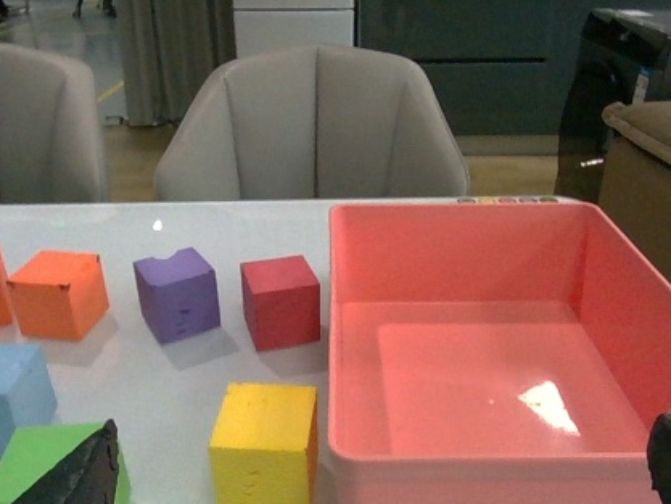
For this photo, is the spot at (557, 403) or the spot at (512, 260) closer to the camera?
the spot at (557, 403)
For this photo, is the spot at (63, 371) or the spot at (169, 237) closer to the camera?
the spot at (63, 371)
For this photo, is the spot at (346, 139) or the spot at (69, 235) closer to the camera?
the spot at (69, 235)
